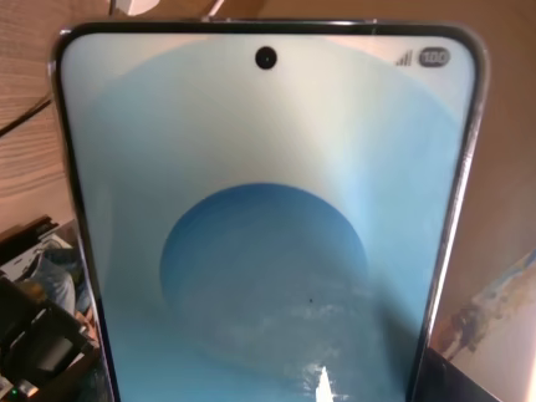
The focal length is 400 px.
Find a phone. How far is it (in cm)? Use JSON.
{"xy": [270, 136], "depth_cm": 6.8}
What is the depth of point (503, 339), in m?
2.094
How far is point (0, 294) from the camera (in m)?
0.446
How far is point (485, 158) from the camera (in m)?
0.839
